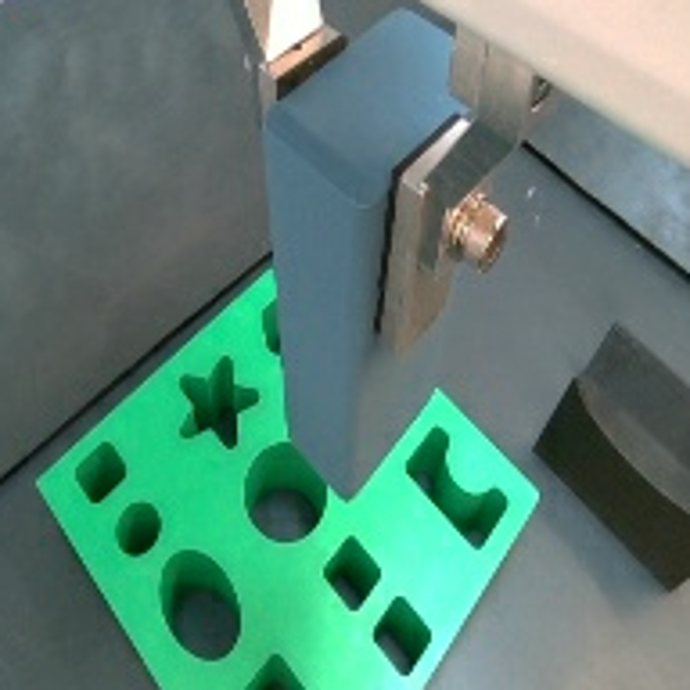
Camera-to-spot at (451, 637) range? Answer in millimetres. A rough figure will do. 326
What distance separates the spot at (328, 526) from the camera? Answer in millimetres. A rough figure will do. 350
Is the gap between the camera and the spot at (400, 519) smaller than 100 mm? Nope.
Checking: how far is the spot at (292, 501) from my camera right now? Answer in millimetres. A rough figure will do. 407
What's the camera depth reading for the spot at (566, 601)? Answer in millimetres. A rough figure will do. 396
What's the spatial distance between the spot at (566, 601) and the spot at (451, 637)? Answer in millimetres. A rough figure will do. 117
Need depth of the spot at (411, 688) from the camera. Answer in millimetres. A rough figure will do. 311
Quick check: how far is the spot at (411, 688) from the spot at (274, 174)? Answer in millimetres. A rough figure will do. 255
